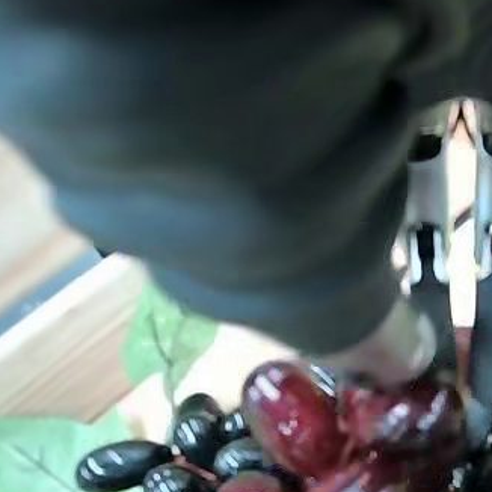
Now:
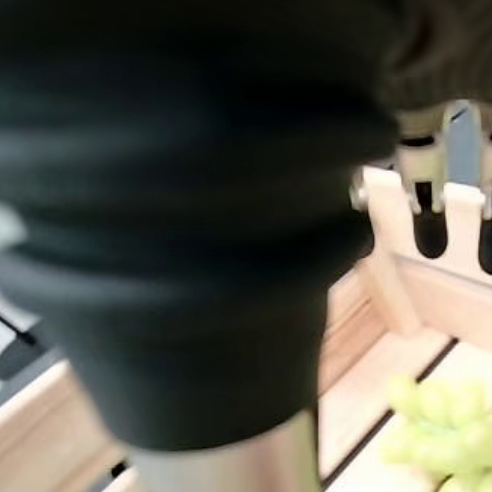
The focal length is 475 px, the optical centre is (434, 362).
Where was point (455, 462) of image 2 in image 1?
out of view
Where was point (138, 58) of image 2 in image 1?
on the gripper
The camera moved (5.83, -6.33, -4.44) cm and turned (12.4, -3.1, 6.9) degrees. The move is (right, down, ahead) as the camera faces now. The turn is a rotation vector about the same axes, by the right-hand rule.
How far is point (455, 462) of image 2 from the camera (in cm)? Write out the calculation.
Match in image 1: out of view, so can't triangulate
Estimated depth ~ 26.8 cm
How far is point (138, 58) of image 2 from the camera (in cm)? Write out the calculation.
Match in image 1: it moves with the camera, so can't triangulate
Estimated depth ~ 4.0 cm
